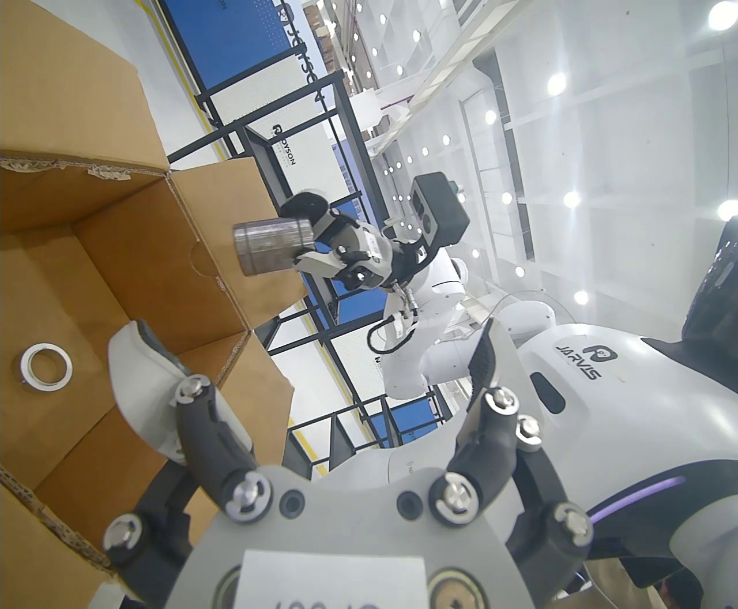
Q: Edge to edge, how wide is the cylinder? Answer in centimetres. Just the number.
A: 4.6
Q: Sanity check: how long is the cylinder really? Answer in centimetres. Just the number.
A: 6.9
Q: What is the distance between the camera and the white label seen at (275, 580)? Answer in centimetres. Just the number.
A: 4.7
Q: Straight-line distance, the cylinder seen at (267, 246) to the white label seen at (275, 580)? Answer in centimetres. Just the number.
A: 23.3
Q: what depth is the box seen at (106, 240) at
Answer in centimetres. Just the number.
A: 34.5
